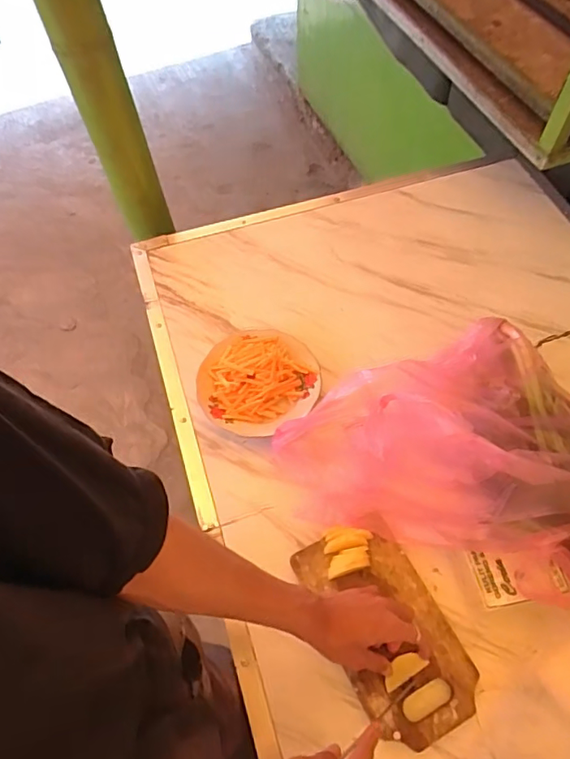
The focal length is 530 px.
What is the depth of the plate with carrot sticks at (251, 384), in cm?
79.7
